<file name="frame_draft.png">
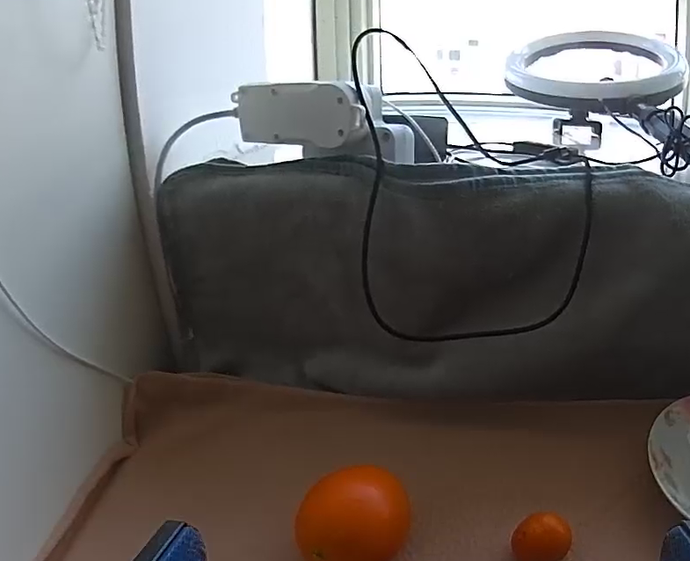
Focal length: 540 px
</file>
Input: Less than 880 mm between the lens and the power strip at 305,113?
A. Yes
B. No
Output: A.
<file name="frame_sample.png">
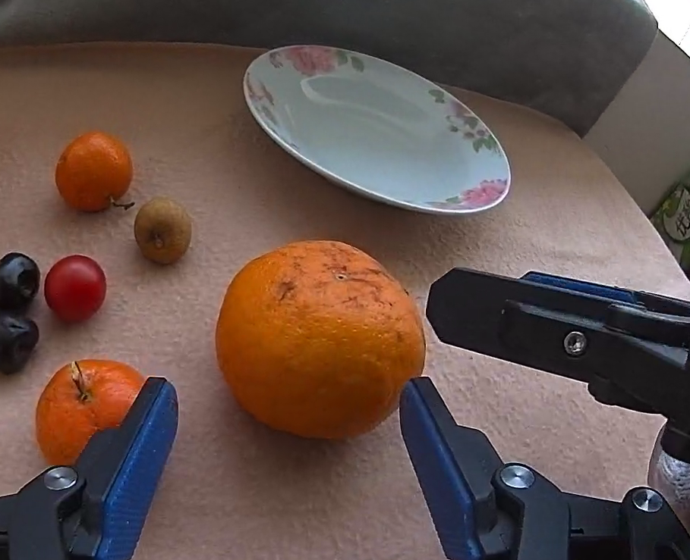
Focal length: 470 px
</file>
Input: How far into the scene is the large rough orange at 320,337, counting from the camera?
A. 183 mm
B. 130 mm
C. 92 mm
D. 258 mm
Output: B.
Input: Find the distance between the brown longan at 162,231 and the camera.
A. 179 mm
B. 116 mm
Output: A.
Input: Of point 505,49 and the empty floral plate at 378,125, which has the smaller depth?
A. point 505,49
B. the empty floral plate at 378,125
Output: B.
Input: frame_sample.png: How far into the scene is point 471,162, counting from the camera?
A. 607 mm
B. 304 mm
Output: B.
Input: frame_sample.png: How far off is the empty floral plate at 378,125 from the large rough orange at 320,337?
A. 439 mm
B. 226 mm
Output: B.
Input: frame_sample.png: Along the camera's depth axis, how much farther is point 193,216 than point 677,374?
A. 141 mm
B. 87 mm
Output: A.
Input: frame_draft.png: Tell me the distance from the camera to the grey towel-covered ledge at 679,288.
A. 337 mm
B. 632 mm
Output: A.
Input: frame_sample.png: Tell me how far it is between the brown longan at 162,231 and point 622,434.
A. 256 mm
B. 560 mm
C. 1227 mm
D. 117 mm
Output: A.
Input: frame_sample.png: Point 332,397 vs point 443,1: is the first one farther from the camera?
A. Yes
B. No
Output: B.
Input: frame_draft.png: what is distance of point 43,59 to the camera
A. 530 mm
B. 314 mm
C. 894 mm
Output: B.
